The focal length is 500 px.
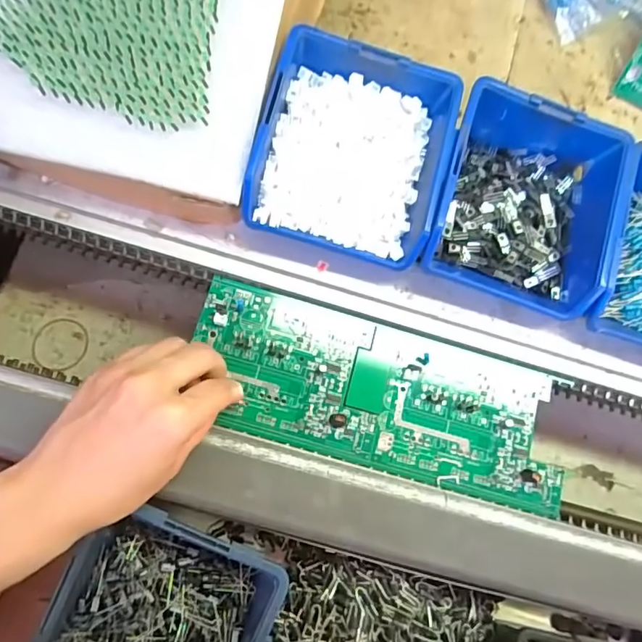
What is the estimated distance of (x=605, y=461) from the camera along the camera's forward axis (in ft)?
1.489

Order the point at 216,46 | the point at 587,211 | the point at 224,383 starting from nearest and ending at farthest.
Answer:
the point at 224,383 < the point at 216,46 < the point at 587,211

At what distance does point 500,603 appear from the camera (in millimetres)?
364

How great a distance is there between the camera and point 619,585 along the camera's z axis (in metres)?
0.319

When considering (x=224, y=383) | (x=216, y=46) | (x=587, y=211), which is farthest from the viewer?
(x=587, y=211)

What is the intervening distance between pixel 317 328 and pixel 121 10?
22.9cm

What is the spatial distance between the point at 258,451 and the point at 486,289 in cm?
19.0

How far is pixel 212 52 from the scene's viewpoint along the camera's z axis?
0.308m

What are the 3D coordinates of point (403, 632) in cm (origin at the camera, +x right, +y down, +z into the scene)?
(5.3, 20.1, 32.3)

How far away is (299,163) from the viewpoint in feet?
1.068

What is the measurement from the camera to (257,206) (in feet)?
1.035

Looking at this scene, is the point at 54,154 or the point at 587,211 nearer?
the point at 54,154

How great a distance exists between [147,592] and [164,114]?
28.5 cm

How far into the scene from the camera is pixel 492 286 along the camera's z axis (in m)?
0.350

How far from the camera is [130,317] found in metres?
0.426

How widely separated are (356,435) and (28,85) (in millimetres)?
289

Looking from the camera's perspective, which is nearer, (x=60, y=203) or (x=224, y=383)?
(x=224, y=383)

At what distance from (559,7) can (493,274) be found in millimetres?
241

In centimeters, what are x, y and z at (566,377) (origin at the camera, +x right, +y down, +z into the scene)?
(17.6, 4.0, 35.9)

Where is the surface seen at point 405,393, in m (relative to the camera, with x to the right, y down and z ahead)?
(0.058, 0.049, 0.341)

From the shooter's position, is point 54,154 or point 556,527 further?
point 556,527

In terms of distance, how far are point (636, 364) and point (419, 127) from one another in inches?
9.00

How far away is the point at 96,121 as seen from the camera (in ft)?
0.974
